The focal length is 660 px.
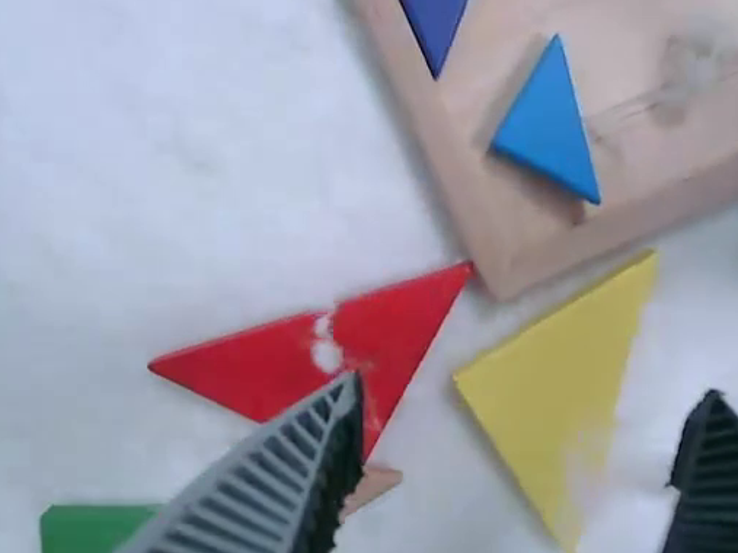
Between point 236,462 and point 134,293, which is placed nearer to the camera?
point 236,462

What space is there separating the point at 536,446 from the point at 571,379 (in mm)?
22

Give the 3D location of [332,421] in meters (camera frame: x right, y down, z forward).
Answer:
(-0.006, 0.024, 0.110)

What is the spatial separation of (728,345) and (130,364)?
0.590 feet

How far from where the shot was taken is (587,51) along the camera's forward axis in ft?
0.598

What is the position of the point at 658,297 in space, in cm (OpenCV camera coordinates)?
(8.7, 0.6, 19.4)

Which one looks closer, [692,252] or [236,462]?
[236,462]

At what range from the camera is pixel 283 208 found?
193 mm

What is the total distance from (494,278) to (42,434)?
0.464 ft

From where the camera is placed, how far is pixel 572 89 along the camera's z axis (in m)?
0.177

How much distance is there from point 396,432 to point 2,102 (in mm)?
148

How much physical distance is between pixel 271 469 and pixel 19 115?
145mm

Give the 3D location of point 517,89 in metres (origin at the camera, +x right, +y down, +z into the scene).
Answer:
(0.042, -0.053, 0.184)

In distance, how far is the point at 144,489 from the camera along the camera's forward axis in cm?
20.4

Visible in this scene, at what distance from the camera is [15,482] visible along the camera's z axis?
0.204 metres

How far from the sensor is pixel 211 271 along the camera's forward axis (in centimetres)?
19.5

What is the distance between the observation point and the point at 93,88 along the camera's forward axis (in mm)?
190

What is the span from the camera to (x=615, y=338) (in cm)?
18.8

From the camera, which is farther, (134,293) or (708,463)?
(134,293)

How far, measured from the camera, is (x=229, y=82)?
7.44 inches

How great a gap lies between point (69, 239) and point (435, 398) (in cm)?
11.7
